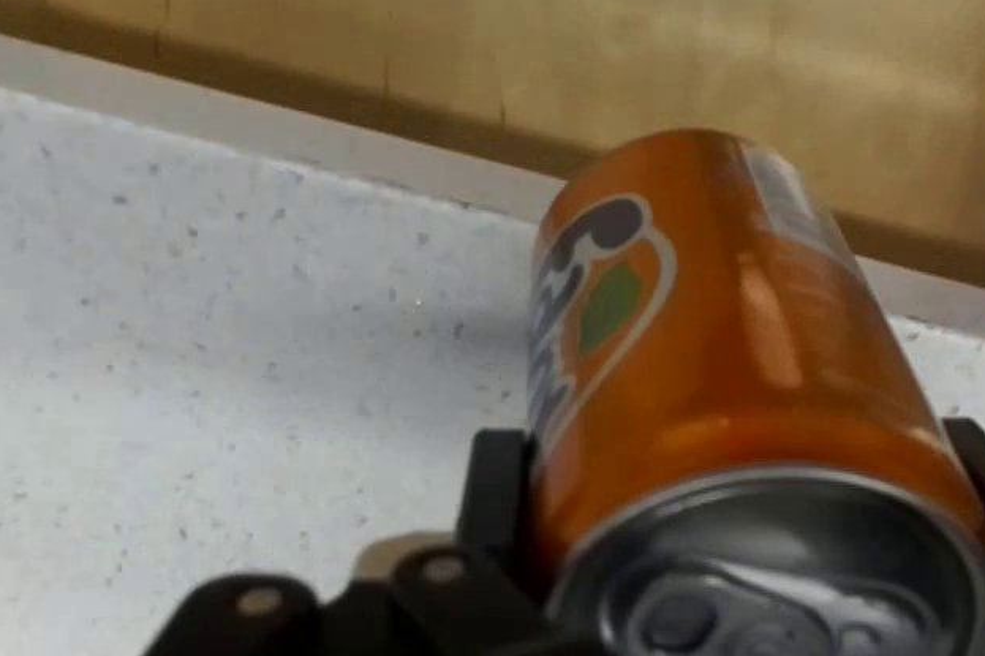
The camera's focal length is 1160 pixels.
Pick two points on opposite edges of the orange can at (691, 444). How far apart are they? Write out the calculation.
Real span ≈ 4.9 cm
Edge pixels: (534, 461), (935, 418)
Apparent span = √((935 − 534)² + (461 − 418)²) = 403 px
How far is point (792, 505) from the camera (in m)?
0.127
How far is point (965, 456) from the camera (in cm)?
15.2
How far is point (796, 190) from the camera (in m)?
0.188
